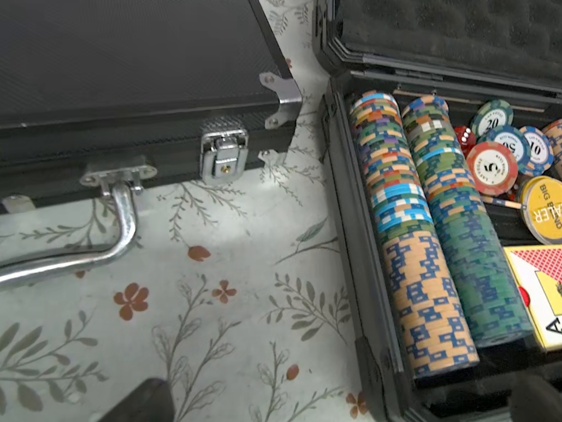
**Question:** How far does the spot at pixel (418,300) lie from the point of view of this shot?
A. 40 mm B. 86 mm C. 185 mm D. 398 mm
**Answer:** C.

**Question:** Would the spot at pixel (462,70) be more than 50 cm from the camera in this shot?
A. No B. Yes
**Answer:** A.

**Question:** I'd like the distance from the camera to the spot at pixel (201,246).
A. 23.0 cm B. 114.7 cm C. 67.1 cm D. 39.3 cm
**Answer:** A.

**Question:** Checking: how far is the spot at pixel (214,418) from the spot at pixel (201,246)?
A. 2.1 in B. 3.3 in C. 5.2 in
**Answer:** B.

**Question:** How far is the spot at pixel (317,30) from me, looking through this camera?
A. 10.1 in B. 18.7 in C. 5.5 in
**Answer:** A.

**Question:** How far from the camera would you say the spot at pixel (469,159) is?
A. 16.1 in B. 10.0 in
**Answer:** B.

